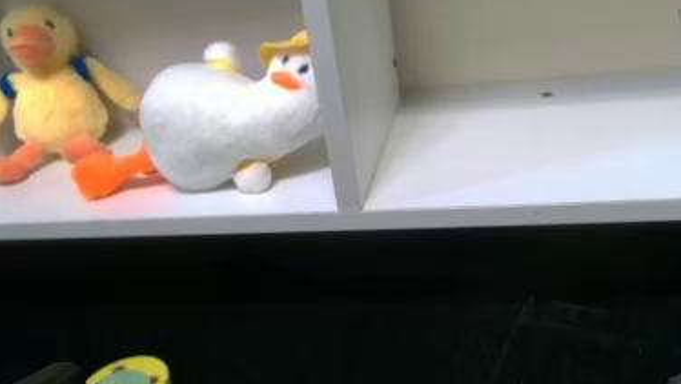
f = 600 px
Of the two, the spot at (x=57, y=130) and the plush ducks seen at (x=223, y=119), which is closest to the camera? the plush ducks seen at (x=223, y=119)
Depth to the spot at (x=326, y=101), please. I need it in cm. about 30.5 cm
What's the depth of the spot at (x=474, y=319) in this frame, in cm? about 36.2 cm
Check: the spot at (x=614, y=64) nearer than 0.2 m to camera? no
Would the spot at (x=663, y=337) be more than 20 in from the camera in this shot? no
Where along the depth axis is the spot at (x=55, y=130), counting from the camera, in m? about 0.433 m
